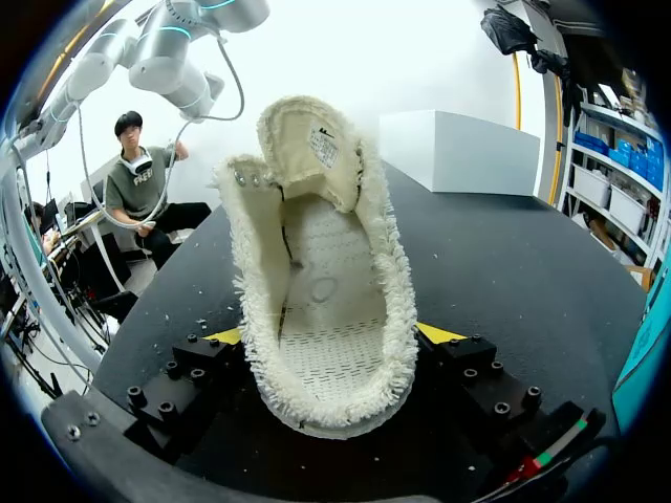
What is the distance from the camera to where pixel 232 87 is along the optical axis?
3.535 feet

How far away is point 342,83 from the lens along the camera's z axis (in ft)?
3.77

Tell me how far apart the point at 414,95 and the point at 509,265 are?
152.2cm

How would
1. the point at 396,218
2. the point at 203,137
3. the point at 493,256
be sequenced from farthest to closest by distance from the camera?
the point at 203,137, the point at 396,218, the point at 493,256

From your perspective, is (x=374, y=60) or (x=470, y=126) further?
(x=374, y=60)

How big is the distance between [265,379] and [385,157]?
2.104 feet

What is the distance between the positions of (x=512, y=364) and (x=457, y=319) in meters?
0.05

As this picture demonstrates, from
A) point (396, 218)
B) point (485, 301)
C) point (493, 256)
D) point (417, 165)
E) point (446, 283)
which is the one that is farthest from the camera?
point (417, 165)

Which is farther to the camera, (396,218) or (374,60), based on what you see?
(374,60)

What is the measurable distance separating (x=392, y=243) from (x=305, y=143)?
0.10 metres

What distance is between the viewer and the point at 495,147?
0.983 ft

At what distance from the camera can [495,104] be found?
3.728 feet

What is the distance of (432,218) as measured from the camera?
258 millimetres

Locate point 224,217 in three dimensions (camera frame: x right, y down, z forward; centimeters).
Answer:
(-17.2, -4.9, 30.6)

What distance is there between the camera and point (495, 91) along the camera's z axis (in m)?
1.08

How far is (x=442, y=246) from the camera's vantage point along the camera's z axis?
7.99 inches

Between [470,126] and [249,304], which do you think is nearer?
[249,304]

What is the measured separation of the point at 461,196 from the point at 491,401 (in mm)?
358

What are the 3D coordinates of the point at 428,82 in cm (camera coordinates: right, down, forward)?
(63.2, -116.4, 111.9)

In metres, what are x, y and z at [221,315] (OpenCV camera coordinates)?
(-0.083, 0.048, 0.139)

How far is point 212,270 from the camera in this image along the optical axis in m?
0.19

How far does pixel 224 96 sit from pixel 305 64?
589 millimetres

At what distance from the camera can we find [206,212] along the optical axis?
3.929ft
